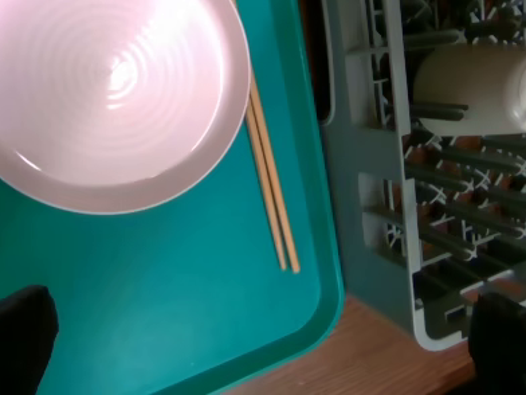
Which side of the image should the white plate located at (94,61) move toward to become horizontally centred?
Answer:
right
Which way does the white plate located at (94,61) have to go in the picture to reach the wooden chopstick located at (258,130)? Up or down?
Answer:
down
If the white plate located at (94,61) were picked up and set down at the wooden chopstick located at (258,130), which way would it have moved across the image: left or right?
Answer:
right
